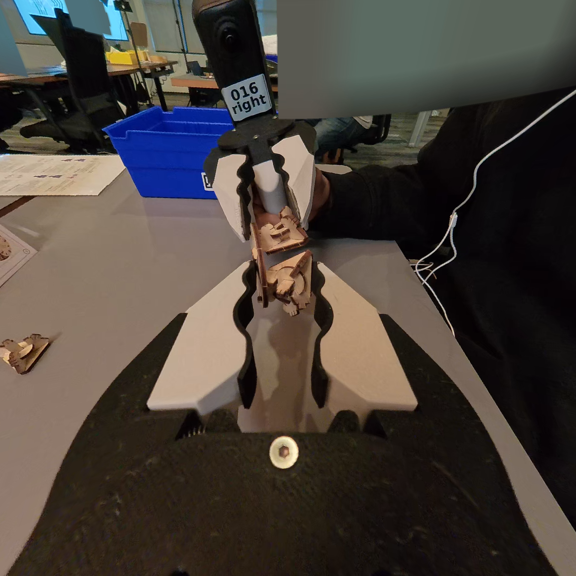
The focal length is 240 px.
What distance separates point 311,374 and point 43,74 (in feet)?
9.514

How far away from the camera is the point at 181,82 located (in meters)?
1.293

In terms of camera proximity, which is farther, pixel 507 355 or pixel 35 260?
pixel 35 260

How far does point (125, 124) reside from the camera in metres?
0.386

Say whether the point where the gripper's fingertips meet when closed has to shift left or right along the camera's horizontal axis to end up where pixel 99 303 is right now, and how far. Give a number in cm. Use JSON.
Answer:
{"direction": "left", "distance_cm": 19.2}

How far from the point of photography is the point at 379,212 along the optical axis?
0.327 m

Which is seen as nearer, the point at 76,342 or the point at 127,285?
the point at 76,342

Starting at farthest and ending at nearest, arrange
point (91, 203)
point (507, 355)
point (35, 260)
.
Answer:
point (91, 203), point (35, 260), point (507, 355)

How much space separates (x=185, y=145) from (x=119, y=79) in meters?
3.967

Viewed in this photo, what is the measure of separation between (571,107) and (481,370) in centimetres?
20.9

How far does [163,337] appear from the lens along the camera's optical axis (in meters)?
0.083

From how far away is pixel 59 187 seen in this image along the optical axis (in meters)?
0.427

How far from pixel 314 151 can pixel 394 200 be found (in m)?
0.198

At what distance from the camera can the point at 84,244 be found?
1.037 ft

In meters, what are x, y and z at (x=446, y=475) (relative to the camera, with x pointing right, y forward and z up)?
(0.033, 0.050, -0.039)

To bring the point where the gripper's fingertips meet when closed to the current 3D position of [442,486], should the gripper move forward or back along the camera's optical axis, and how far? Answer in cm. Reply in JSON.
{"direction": "back", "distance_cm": 10.7}

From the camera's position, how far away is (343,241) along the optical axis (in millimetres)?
348

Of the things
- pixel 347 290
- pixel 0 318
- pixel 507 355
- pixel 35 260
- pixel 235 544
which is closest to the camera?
pixel 235 544

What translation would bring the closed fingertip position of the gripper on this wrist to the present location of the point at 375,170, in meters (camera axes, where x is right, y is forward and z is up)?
(0.121, 0.183, 0.149)

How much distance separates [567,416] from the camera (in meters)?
0.168

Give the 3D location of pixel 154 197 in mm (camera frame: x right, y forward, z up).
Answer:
(-231, 419, 157)

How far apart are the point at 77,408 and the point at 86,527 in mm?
185

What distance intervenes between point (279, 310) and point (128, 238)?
240mm

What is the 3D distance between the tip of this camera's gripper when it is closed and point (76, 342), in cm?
20.6

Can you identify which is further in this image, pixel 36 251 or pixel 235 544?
pixel 36 251

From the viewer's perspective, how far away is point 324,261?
1.025ft

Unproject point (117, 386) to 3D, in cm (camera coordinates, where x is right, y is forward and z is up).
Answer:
(-4.7, 6.7, -2.7)
